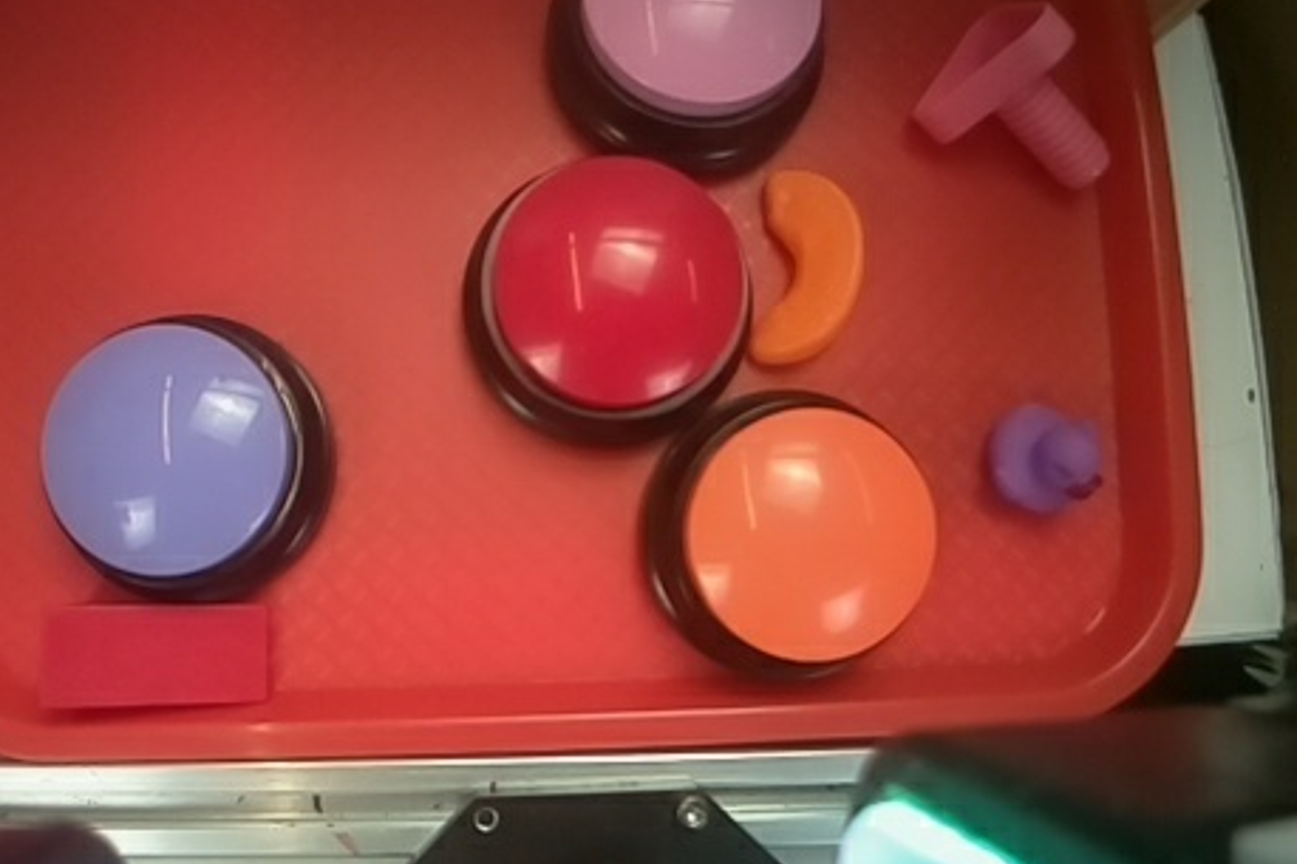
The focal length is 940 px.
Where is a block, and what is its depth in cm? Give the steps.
Location: (157, 655)
Endpoints: (46, 657), (267, 657)
Size in the image = 267 − 46 = 221 px
Actual size ≈ 6.7 cm
Depth = focal length × actual size ÷ size in the image = 940 × 6.7 ÷ 221 = 28.5 cm
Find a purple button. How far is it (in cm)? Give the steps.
Location: (176, 448)
Endpoints: (172, 321), (172, 590)
Size in the image = 590 − 321 = 269 px
Actual size ≈ 7.8 cm
Depth = focal length × actual size ÷ size in the image = 940 × 7.8 ÷ 269 = 27.3 cm
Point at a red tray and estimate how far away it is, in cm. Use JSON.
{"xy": [420, 109], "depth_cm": 30.2}
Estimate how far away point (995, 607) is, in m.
0.296
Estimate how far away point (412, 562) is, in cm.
29.5
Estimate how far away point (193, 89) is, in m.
0.301
